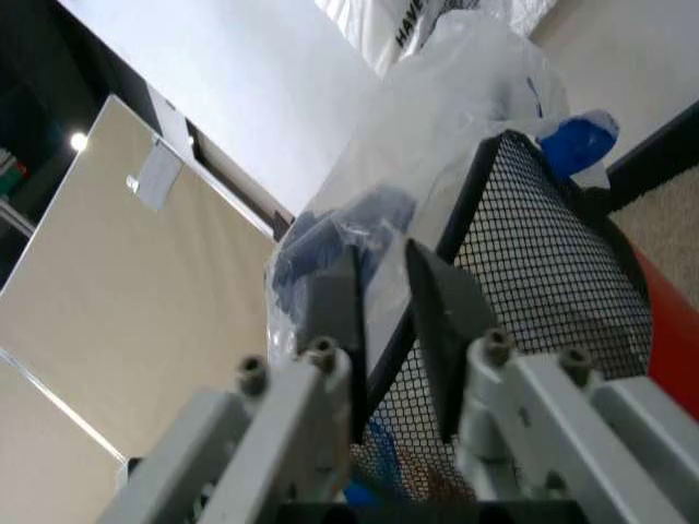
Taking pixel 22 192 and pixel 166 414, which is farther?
pixel 22 192

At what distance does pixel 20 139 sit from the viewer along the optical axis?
3225 millimetres

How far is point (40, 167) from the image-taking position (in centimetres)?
346.8

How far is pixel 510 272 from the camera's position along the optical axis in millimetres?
165

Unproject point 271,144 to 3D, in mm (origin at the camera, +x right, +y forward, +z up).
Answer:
(-196, 919, 235)

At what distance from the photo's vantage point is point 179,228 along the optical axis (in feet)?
6.825

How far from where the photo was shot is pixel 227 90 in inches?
34.47

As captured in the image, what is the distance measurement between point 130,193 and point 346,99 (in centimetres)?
186.1

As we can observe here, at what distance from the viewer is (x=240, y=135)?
982 mm

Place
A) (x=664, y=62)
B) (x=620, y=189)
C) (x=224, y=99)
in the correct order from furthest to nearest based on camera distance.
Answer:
(x=224, y=99)
(x=620, y=189)
(x=664, y=62)

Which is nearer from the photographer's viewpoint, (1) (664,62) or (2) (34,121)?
(1) (664,62)

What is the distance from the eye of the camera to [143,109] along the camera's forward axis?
13.556 feet

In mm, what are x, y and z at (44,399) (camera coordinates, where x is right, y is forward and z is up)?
(-1603, 1857, -532)

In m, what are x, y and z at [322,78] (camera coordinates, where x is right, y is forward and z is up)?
(-0.045, 0.663, 0.263)

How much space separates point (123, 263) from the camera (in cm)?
198.2

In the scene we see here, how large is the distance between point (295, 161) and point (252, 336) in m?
1.376

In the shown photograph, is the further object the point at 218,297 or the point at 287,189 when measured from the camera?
the point at 218,297

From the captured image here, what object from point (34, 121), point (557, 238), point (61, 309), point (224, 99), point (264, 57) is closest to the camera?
point (557, 238)

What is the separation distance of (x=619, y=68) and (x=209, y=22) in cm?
73.0

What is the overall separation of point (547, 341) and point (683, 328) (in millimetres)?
85

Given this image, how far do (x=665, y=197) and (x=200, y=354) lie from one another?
6.757ft

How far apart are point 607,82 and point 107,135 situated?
2398 mm

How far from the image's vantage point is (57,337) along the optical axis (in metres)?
1.874
